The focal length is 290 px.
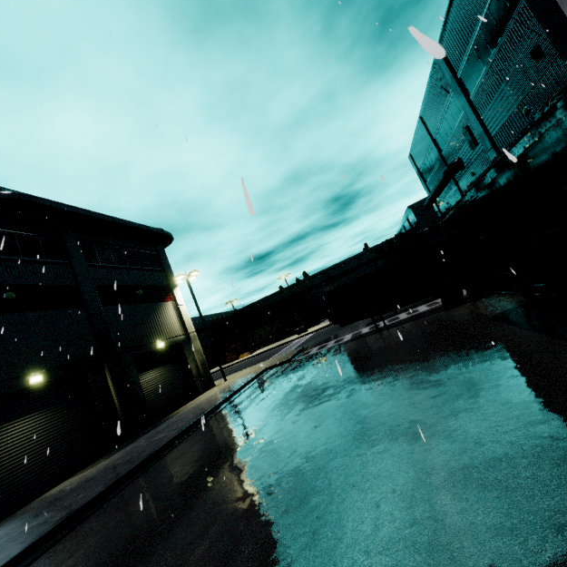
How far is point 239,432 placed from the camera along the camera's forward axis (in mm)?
9828

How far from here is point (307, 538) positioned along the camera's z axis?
3.87 meters

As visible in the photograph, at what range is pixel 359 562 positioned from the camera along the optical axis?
10.5 feet

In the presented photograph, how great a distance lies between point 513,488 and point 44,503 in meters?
14.1

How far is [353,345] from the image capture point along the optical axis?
683 inches

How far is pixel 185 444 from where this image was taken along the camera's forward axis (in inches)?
443

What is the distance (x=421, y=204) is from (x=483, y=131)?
50180mm

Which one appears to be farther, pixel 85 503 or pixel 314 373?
pixel 314 373

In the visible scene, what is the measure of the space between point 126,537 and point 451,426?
6788 mm

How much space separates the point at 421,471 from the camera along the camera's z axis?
13.8ft

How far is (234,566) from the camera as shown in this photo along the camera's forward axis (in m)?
3.93

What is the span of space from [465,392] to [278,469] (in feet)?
13.8

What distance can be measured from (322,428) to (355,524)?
349 centimetres

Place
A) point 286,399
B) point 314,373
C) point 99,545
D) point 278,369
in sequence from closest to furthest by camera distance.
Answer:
point 99,545 < point 286,399 < point 314,373 < point 278,369

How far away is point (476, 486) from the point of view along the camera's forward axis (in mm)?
3544

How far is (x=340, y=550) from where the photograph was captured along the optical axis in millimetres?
3469

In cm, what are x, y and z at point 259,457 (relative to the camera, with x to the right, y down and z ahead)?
(-58, 427, 708)

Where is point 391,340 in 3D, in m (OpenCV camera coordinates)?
(5.22, 2.79, 14.04)

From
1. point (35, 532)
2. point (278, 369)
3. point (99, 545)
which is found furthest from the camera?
point (278, 369)

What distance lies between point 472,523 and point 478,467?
92 centimetres

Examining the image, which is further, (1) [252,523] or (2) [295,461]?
(2) [295,461]

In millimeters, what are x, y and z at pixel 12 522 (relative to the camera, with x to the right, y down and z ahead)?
(-9049, 7973, 9662)
